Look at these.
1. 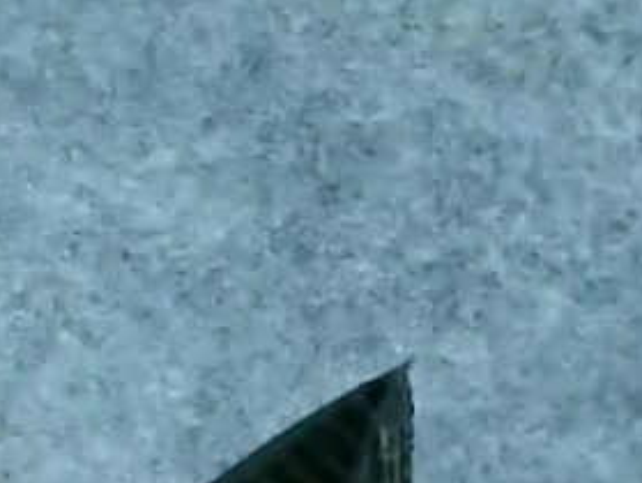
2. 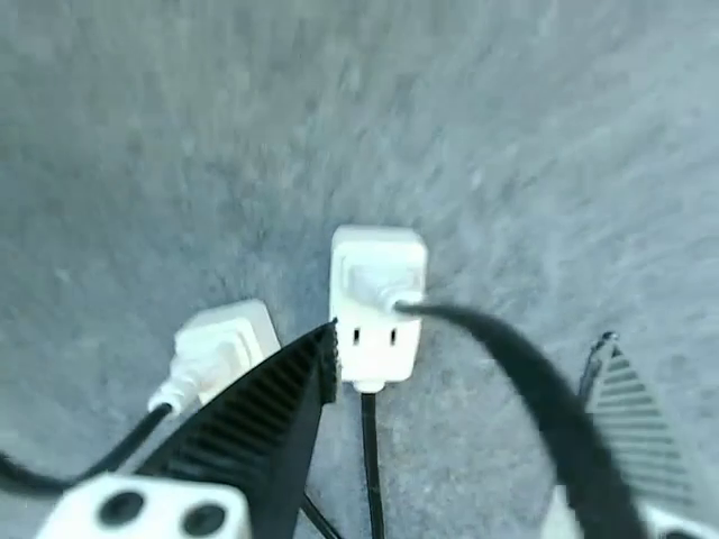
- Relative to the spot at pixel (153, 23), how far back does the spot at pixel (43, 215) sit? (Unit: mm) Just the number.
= 27
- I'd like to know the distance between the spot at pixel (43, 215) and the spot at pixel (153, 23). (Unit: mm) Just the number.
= 86
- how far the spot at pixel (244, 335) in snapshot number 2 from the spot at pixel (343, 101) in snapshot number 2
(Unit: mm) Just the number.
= 85
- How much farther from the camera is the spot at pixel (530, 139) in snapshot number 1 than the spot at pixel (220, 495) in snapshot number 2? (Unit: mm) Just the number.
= 55
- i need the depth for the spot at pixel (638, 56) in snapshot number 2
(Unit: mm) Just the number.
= 155
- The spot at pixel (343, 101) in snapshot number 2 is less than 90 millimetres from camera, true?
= no
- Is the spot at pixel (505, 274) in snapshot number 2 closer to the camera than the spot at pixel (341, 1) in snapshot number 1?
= no
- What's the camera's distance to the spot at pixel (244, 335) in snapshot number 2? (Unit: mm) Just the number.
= 171
